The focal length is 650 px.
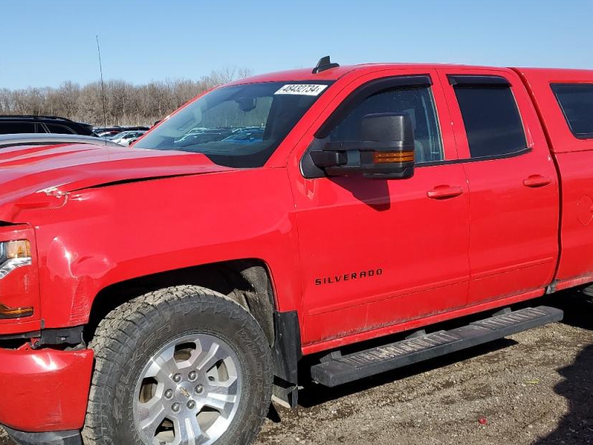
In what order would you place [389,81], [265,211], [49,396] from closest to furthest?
1. [49,396]
2. [265,211]
3. [389,81]

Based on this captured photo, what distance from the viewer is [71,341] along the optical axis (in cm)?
270

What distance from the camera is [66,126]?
1121 centimetres

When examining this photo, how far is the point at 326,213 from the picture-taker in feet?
11.0

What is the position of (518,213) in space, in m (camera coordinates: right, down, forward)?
(1.40, -0.06, 4.18)

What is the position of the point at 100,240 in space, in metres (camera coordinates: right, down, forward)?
(-0.81, 0.07, 2.68)

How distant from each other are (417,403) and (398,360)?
0.59m

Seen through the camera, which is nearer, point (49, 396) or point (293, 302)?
point (49, 396)

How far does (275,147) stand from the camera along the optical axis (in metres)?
3.39

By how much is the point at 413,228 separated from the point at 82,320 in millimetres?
1871

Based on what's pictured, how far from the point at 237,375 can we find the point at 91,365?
71 centimetres

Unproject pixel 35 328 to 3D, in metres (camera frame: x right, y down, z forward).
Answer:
(-1.06, 0.43, 2.64)

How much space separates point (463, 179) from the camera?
154 inches

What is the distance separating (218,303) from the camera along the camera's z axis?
118 inches

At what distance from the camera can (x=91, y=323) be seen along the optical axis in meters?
3.01

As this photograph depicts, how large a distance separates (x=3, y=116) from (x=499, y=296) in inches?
369

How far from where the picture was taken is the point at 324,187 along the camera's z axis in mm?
3371

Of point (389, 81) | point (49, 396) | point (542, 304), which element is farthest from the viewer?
point (542, 304)

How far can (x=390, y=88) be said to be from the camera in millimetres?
3852

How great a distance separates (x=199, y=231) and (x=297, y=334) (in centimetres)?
79

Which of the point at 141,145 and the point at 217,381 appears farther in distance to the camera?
the point at 141,145

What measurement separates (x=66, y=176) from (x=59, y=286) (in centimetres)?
51

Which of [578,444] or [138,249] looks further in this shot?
[578,444]
